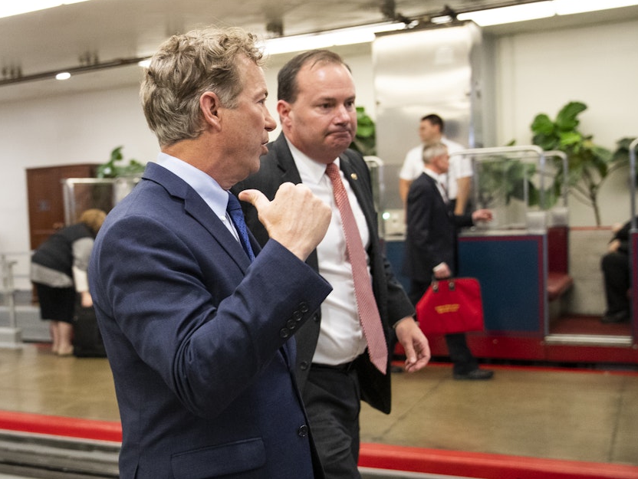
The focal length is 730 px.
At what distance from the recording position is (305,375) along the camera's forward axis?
82.4 inches

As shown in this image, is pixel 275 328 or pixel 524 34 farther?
pixel 524 34

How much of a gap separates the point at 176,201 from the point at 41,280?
259 inches

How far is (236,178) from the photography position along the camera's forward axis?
1.39 meters

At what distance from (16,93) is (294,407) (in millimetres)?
12890

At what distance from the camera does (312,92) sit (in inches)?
91.8

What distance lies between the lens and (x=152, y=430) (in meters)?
1.26

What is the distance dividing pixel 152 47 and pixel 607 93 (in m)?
5.70

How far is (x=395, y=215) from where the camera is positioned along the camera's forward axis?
720 centimetres

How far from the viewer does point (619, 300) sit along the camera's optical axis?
6692 mm

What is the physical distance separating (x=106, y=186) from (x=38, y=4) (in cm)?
249

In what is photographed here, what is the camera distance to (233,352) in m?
1.10

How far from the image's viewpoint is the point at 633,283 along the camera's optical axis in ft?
18.2

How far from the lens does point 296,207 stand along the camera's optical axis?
48.6 inches

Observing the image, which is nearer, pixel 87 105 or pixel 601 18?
pixel 601 18

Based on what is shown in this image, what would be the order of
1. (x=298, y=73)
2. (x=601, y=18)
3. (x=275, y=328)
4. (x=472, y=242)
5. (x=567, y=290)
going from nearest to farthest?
(x=275, y=328), (x=298, y=73), (x=472, y=242), (x=567, y=290), (x=601, y=18)

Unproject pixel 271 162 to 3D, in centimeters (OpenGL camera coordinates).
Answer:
(-15, 25, -234)

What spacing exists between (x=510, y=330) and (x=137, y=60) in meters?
6.24

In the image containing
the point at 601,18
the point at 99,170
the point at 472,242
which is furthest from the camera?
the point at 99,170

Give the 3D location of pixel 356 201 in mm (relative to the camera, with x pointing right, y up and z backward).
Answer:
(127, 130, -2482)

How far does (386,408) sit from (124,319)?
4.55ft

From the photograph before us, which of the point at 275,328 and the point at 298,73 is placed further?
the point at 298,73

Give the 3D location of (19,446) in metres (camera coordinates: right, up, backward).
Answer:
(-1.90, -1.31, -4.64)
